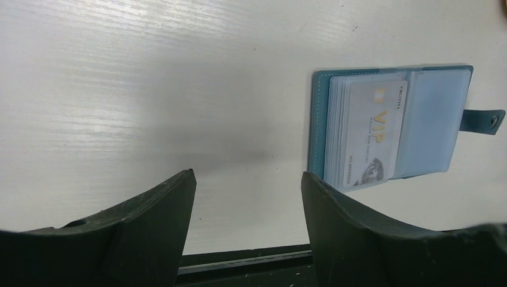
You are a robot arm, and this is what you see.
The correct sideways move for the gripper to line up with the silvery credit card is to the right.
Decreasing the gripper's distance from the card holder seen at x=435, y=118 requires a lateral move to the right.
